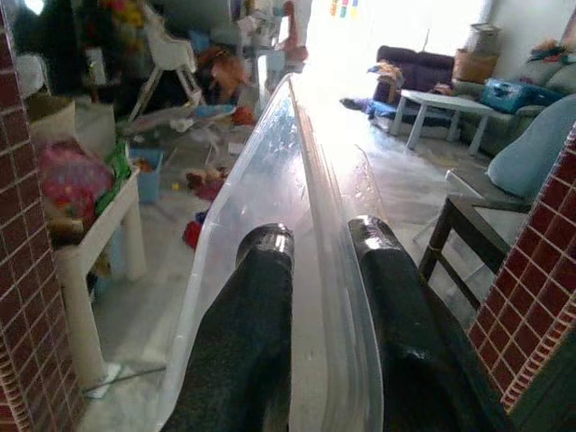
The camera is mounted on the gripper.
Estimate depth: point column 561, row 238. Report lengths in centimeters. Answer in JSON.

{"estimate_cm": 54.4}

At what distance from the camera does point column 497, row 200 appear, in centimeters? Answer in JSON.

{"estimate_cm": 115.9}

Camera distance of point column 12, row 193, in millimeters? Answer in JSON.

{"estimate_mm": 481}

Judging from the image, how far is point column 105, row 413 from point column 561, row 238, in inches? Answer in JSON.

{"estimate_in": 37.8}

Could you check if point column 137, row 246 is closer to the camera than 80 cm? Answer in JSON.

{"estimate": false}

